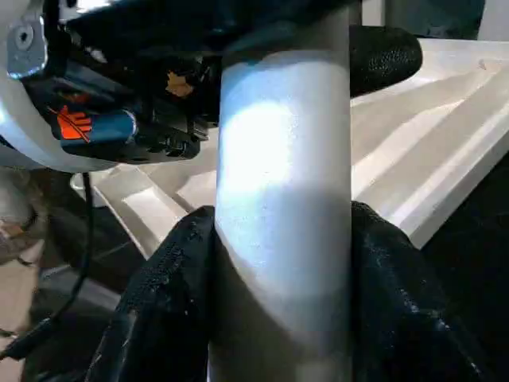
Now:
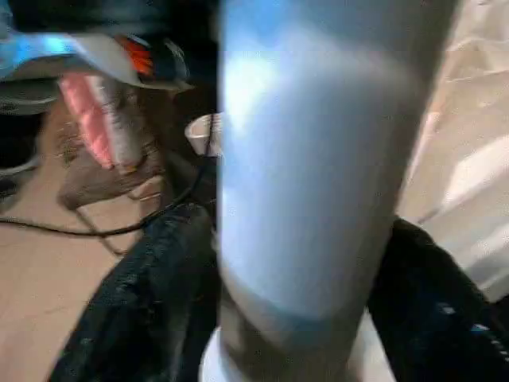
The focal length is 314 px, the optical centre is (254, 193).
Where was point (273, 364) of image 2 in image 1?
out of view
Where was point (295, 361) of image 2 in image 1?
out of view
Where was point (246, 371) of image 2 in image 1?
out of view
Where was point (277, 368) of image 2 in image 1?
out of view
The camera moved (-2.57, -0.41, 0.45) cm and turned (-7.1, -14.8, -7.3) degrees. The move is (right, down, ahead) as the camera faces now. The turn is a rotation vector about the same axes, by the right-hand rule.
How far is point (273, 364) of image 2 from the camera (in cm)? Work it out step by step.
Same point in image 1: out of view, so can't triangulate
Estimated depth ≈ 7.3 cm
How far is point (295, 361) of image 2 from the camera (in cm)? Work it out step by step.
Same point in image 1: out of view, so can't triangulate
Estimated depth ≈ 7.3 cm
